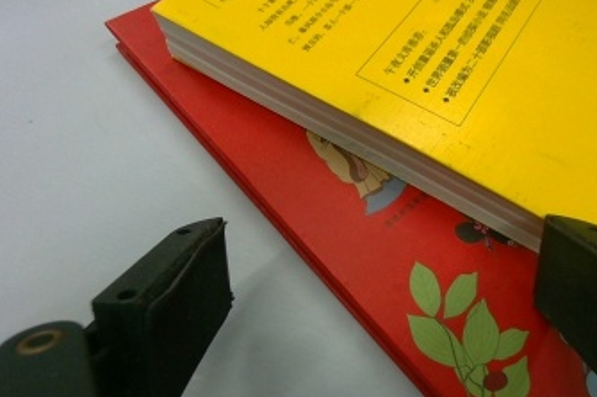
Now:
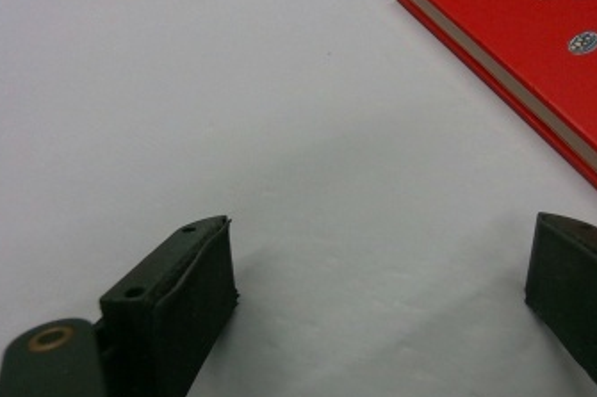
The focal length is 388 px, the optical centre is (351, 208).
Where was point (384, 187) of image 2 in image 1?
[63, 267]
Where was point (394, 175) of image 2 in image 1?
[78, 250]
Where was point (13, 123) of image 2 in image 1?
out of view
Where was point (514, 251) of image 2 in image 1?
hidden
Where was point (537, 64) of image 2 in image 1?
[224, 112]
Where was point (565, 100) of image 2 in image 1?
[243, 147]
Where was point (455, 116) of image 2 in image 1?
[156, 173]
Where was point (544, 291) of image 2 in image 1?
on the gripper
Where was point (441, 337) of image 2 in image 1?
out of view
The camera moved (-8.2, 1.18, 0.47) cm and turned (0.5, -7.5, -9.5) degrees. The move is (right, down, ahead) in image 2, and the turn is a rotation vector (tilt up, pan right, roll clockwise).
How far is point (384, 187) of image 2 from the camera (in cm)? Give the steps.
In image 1: (63, 267)
Lens distortion: small
With the camera's turn undone = (63, 267) rotated by (-0.5, 7.5, 9.5) degrees = (129, 225)
Shift in x = 129 - 384 = -255 px
Pixels from centre = 129 - 351 = -222 px
Depth = (focal length × move right - pixels from centre × move ahead) / shift = (388 × (-8.2) - (-222) × 0.47) / (-255) = (-3181.6 - (-104.34)) / (-255) = -3077.26 / (-255) = 12.1 cm
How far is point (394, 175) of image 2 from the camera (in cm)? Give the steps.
In image 1: (78, 250)
Lens distortion: small
With the camera's turn undone = (78, 250) rotated by (-0.5, 7.5, 9.5) degrees = (145, 212)
Shift in x = 145 - 394 = -249 px
Pixels from centre = 145 - 351 = -206 px
Depth = (focal length × move right - pixels from centre × move ahead) / shift = (388 × (-8.2) - (-206) × 0.47) / (-249) = (-3181.6 - (-96.82)) / (-249) = -3084.78 / (-249) = 12.4 cm
